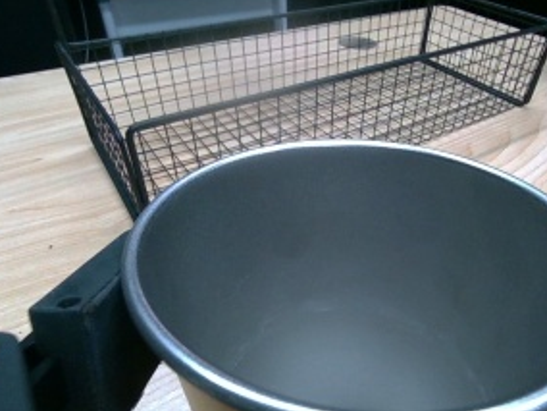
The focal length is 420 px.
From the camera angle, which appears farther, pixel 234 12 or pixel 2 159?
pixel 234 12

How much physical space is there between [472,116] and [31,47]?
161.3 cm

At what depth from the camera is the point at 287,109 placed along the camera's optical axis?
0.389 m

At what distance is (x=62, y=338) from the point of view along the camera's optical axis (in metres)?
0.065

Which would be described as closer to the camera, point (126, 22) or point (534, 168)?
point (534, 168)

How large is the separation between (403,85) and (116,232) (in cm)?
31.3

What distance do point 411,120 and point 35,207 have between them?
0.980 feet

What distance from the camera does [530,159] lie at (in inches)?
12.53

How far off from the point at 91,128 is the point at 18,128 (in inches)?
3.65

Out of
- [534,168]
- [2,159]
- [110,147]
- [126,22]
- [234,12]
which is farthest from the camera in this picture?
[234,12]

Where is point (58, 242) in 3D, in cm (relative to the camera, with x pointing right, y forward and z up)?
(-12.7, 26.3, -2.2)

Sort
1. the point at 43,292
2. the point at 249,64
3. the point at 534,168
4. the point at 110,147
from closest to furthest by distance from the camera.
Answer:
the point at 43,292 → the point at 110,147 → the point at 534,168 → the point at 249,64

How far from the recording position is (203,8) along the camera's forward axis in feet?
5.934

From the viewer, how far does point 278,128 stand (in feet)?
1.181

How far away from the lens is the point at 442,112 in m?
0.378

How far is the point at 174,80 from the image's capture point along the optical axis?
44.5 cm

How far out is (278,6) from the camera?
1.901 m

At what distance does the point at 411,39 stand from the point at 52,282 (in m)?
0.497

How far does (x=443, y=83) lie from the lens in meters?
0.430

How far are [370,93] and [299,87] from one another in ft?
0.650

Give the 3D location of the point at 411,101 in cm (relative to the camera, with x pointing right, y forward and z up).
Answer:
(13.5, 39.8, 10.2)

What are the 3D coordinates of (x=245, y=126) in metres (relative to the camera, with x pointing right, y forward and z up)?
(-0.023, 0.365, 0.067)

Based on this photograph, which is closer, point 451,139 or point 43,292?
point 43,292
